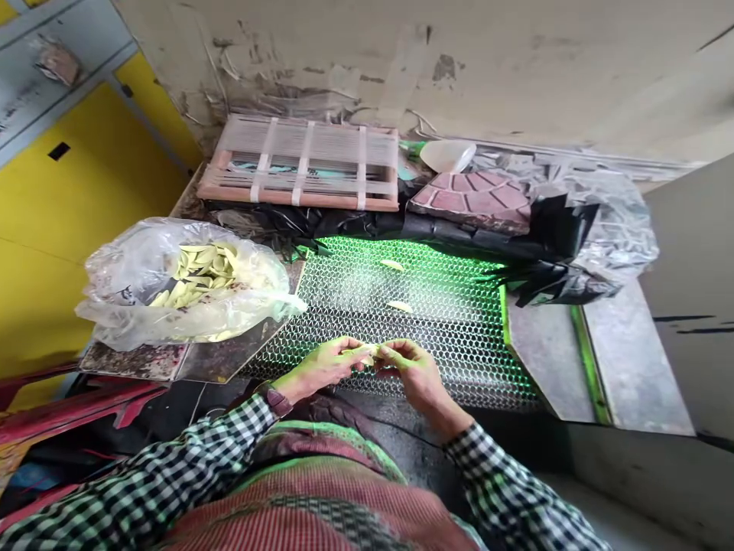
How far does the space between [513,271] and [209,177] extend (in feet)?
1.787

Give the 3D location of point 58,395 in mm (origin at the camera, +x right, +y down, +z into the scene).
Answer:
(-1334, 688, 865)

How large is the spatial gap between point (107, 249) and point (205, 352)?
26.5 centimetres

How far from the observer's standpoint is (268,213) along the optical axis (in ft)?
1.200

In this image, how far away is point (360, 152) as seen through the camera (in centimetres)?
41.7

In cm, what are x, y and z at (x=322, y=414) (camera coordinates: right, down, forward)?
(-8.9, 36.1, 45.3)

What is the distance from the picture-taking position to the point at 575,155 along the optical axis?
0.504 metres

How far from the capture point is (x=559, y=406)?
454 mm

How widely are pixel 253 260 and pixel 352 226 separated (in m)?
0.183

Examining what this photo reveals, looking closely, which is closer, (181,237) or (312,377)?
(312,377)

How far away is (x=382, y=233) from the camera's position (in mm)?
395

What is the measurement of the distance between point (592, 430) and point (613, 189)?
1.134m

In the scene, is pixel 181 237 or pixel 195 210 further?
pixel 195 210

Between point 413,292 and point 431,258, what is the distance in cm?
12.0

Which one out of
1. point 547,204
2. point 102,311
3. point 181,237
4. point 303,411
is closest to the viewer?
point 102,311

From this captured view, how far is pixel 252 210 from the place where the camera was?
361mm

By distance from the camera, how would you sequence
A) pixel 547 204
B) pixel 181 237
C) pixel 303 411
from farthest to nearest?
1. pixel 303 411
2. pixel 547 204
3. pixel 181 237

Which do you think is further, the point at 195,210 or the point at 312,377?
the point at 195,210

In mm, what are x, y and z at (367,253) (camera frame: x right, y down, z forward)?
(-3, -65, 556)

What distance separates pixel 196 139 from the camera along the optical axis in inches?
18.79

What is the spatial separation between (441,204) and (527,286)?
0.254m

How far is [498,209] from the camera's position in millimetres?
406

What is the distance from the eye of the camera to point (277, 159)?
1.330 ft
